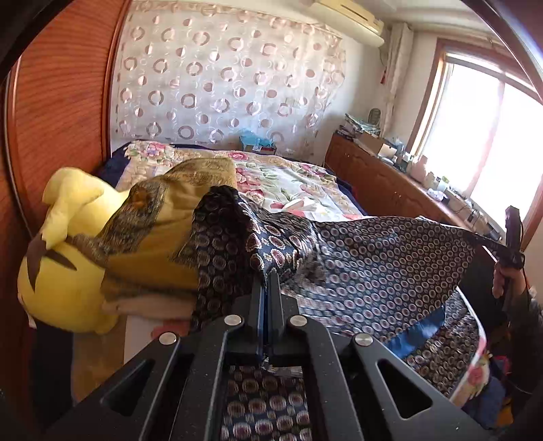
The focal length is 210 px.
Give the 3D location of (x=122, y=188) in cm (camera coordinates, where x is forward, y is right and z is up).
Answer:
(69.0, -58.6, 16.0)

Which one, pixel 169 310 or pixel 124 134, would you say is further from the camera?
pixel 124 134

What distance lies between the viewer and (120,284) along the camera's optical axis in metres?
0.170

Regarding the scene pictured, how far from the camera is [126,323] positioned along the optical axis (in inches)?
6.63

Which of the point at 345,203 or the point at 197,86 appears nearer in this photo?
the point at 345,203

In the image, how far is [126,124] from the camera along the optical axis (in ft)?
4.794

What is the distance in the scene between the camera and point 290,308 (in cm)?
9.2

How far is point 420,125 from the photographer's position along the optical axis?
142.4cm

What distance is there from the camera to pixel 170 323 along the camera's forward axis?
0.187 m

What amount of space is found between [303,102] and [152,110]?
4.787ft

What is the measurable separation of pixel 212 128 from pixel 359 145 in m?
1.428

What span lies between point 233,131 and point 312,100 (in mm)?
863

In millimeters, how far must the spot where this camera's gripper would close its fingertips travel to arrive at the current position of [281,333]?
57

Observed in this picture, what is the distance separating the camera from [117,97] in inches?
49.46

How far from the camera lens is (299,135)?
2040 millimetres

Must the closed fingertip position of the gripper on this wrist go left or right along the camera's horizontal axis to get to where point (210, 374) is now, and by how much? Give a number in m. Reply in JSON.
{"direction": "left", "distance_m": 0.017}

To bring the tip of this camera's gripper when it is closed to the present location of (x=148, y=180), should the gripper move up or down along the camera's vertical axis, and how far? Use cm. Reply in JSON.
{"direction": "up", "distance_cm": 10.7}

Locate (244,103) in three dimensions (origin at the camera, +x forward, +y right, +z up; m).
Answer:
(1.717, -0.217, 1.173)

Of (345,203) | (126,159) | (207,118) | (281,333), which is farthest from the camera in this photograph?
(207,118)

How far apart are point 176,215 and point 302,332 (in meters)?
0.243

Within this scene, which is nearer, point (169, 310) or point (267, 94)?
point (169, 310)

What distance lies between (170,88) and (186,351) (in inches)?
80.09

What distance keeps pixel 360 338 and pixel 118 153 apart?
1249 mm

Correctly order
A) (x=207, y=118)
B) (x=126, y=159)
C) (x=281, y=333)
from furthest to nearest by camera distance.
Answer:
(x=207, y=118) → (x=126, y=159) → (x=281, y=333)

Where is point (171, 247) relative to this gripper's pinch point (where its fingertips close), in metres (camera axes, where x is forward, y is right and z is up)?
(0.074, -0.101, 0.014)

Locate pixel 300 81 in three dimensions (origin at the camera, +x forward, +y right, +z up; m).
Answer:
(1.658, 0.323, 1.427)

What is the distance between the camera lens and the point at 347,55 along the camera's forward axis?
5.009ft
